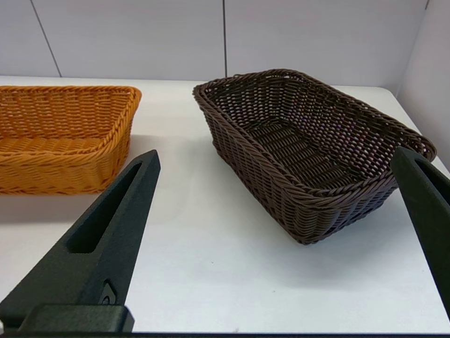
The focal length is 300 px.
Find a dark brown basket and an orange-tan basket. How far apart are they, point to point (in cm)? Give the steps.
Dark brown basket: pixel (312, 150), depth ≈ 45.7 cm
Orange-tan basket: pixel (36, 136), depth ≈ 49.4 cm
Offset in the image plane ≈ 44.6 cm
Depth offset = 49.4 − 45.7 = 3.7 cm
Distance = √(offset in the image plane² + depth offset²) = √(44.6² + 3.7²) = 44.8 cm
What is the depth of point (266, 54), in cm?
62.6
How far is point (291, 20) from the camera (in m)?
0.581
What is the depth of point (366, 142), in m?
0.400
